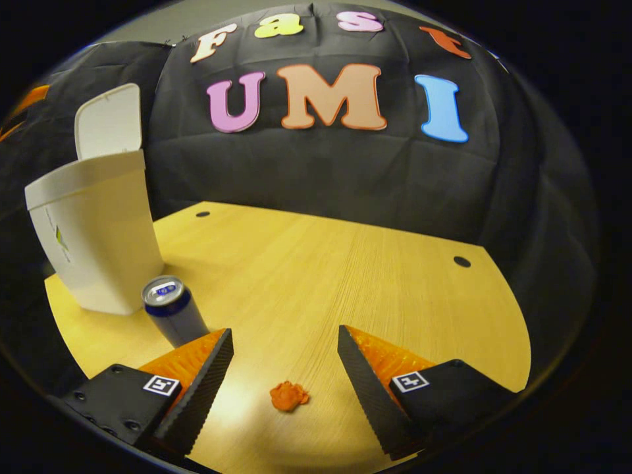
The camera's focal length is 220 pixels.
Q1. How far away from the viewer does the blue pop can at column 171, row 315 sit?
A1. 15.5 cm

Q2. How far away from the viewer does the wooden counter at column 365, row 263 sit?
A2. 45.2 cm

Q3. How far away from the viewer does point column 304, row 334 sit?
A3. 25.8 cm

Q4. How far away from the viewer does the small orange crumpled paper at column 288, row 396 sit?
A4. 15.8 cm

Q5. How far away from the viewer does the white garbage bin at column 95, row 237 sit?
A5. 16.5 cm

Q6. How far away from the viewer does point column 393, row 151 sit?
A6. 62.9 cm

